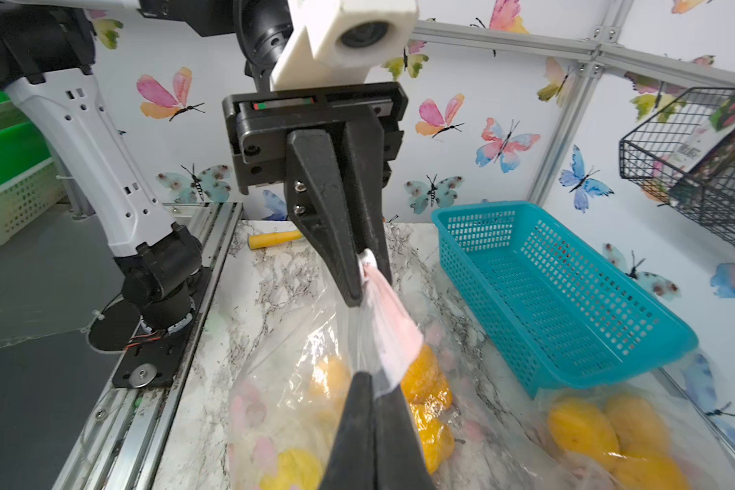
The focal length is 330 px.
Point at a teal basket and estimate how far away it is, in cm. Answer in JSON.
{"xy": [580, 331], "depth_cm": 56.0}
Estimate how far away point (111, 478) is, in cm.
33.8
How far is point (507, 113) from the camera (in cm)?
72.6
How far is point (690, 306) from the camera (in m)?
0.52
